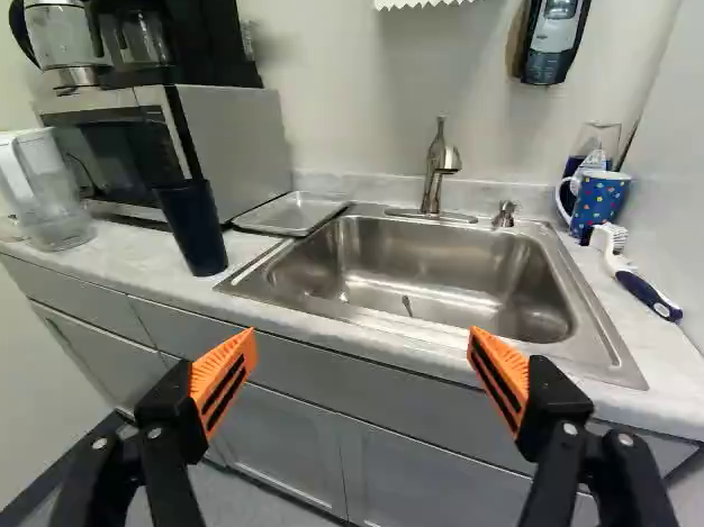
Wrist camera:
Q1. Estimate depth: the surface at <261, 475>.
A1. ~82.4 cm

Q2. Estimate depth: the surface at <533, 288>.
A2. ~57.3 cm

Q3. Estimate depth: the surface at <398, 148>.
A3. ~82.8 cm

Q4. Estimate depth: the surface at <534, 296>.
A4. ~56.1 cm

Q5. Estimate depth: the surface at <151, 363>.
A5. ~68.3 cm

Q6. Estimate depth: the surface at <480, 448>.
A6. ~38.3 cm

